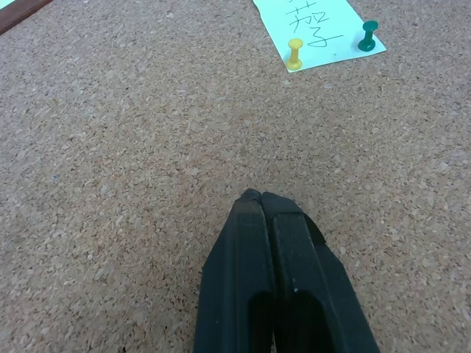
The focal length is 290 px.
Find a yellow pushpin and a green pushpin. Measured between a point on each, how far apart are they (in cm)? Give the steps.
Yellow pushpin: at (294, 55), depth: about 14.0 cm
Green pushpin: at (366, 36), depth: about 14.5 cm
Gap across the image: about 3.9 cm
Depth gap = 14.5 - 14.0 = 0.5 cm
Distance = sqrt(gap across the image^2 + depth gap^2) = sqrt(3.9^2 + 0.5^2) = 3.9 cm
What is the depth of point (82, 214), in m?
0.11
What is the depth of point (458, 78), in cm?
13.6
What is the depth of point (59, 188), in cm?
11.7
